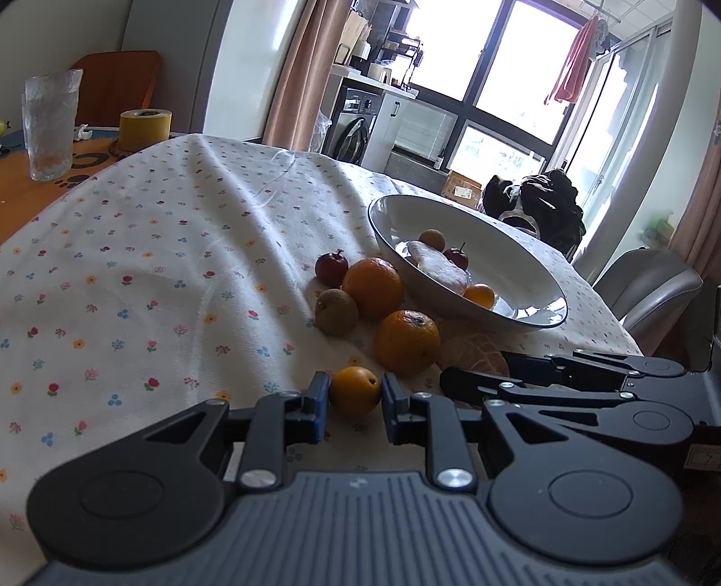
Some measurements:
Q1. What is the distance between the camera and the small orange fruit at pixel 355,390? Roughly is fine. Don't use digits.
A1. fourteen centimetres

Q2. Which is farther away in this picture, the point at 544,361 or the small red fruit at pixel 331,268?
A2. the small red fruit at pixel 331,268

Q3. Please report the distance between the lens and the yellow tape roll at pixel 145,129. Roughly is fine. Don't use digits.
A3. thirty-four centimetres

Q4. Measure the straight-line distance from the point at 109,97 to the small orange fruit at pixel 355,390. Roughly is fine. Don't use digits.
A4. one hundred eleven centimetres

Q5. Looking at this photo, what's the depth of the point at 554,483? Roughly is fine. Don't use digits.
A5. five centimetres

Q6. Compute the depth of the point at 230,217 in camera coordinates. Roughly is fine. Don't use digits.
A6. twenty-seven centimetres

Q7. Along the viewing direction, how far away is the point at 109,97? Roughly is fine. Don't use digits.
A7. sixty-five centimetres

